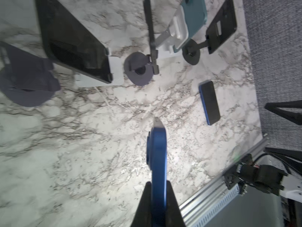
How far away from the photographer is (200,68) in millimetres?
459

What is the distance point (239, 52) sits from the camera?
562 mm

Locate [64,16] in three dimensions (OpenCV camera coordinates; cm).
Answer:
(-10.5, -11.0, 16.1)

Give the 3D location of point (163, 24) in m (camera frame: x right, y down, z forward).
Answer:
(0.041, -0.255, 0.396)

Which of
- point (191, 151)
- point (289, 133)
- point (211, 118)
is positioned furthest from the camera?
point (289, 133)

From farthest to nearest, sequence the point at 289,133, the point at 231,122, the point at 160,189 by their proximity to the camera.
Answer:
the point at 289,133 → the point at 231,122 → the point at 160,189

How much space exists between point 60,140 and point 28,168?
0.225 ft

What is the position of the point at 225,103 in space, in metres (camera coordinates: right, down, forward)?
(0.311, -0.037, 0.515)

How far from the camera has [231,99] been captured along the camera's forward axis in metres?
0.534

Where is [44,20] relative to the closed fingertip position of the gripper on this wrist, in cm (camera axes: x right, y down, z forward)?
(-10.9, -14.0, 4.1)

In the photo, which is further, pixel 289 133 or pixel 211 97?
pixel 289 133

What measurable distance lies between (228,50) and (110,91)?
516mm

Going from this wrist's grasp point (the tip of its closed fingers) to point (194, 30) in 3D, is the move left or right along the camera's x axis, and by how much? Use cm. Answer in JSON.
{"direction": "right", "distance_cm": 8.7}

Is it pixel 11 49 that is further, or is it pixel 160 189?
pixel 11 49

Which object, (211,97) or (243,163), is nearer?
(211,97)

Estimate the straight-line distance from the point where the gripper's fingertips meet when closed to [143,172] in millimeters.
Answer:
283

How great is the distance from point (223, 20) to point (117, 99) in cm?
31.7

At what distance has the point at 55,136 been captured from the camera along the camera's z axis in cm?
27.5

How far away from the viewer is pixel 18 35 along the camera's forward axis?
256 millimetres

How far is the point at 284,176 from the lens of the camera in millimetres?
404

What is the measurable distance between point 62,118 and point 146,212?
290 millimetres

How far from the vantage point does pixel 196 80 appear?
0.451 meters

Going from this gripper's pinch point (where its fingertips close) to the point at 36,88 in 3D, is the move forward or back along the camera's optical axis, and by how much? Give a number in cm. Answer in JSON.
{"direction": "forward", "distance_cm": 12.0}

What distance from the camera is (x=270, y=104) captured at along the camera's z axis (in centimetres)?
25.7

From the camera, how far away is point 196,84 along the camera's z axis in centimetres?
44.9

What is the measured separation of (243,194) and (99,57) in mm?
738

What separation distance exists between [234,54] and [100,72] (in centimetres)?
58.3
